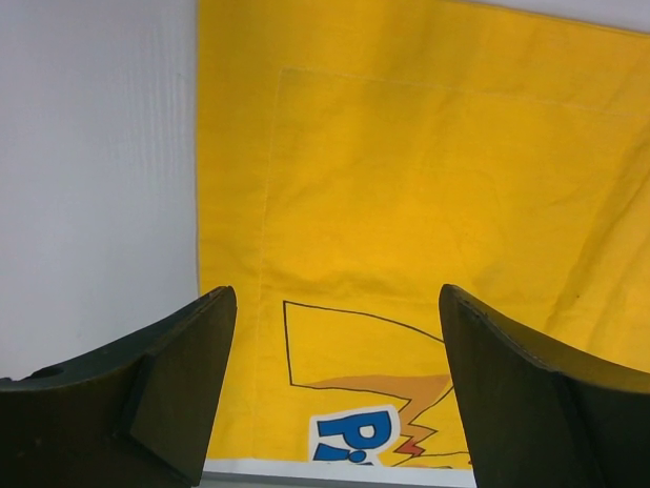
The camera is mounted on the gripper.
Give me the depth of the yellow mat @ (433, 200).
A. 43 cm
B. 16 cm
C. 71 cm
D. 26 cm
D

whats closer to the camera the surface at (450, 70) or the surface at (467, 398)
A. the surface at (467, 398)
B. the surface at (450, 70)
A

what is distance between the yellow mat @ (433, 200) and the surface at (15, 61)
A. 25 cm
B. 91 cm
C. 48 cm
A

